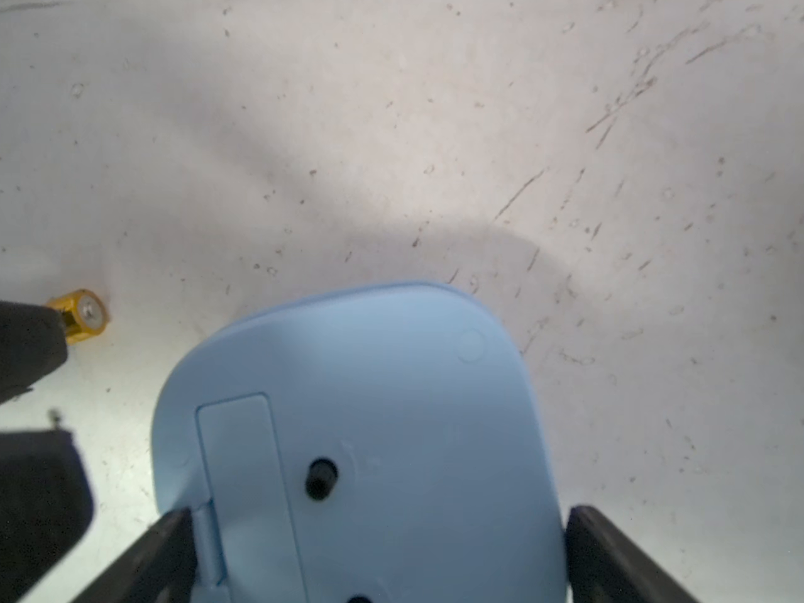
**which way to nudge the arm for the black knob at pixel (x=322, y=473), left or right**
left

